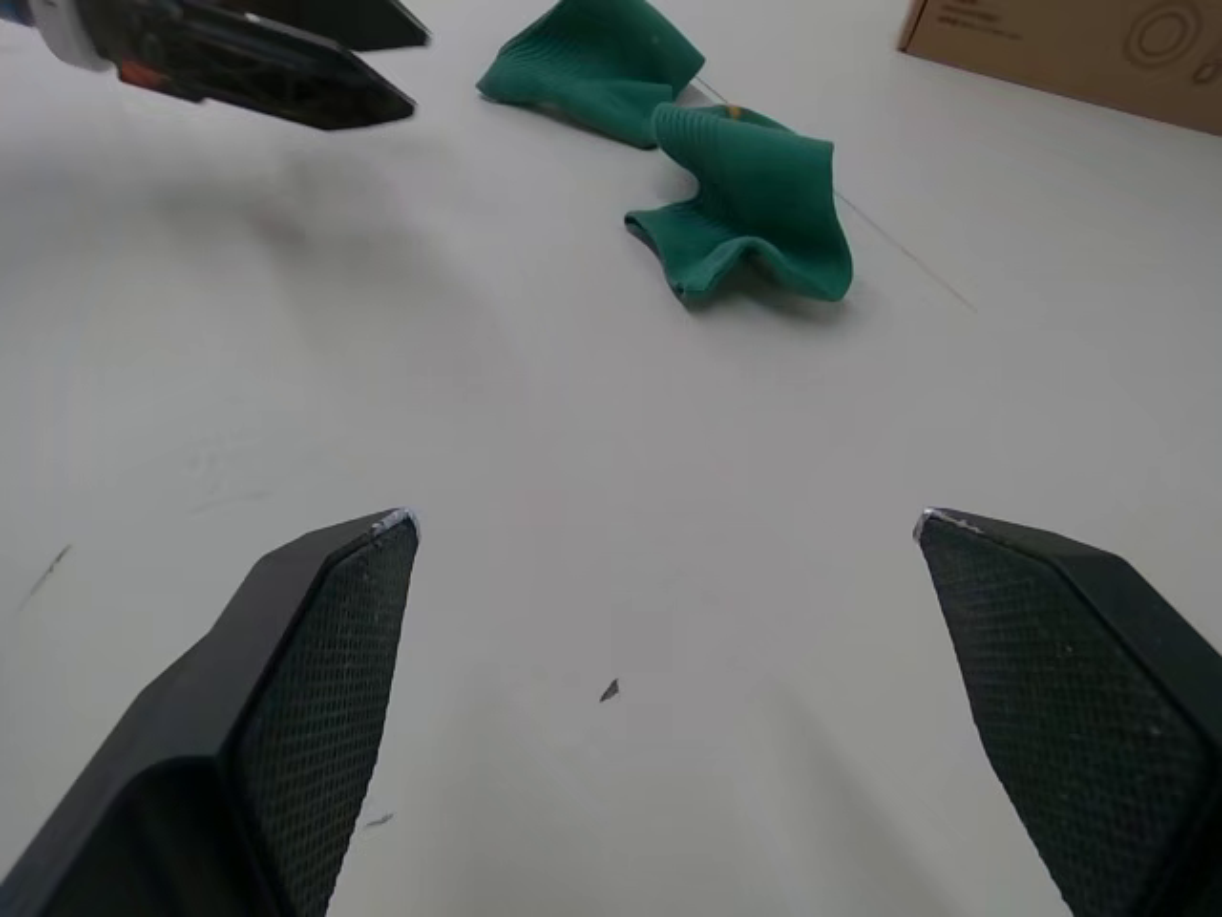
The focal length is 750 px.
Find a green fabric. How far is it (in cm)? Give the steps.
Location: (604, 62)
Edge pixels: (520, 34), (684, 87)
Apparent size = √((684 − 520)² + (87 − 34)²) = 172 px
Real size ≈ 9.5 cm
Distance = focal length × real size ÷ apparent size = 750 × 9.5 ÷ 172 = 41.4 cm
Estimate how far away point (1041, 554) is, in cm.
7.7
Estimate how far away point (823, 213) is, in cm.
30.0
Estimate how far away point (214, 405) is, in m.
0.243
